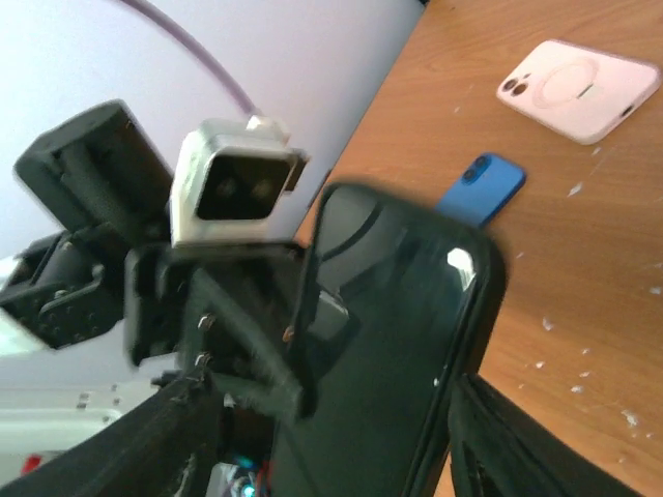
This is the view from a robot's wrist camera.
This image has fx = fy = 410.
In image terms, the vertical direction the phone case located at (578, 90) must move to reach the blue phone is down.
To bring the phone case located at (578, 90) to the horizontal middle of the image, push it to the left.
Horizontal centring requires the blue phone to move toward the left.
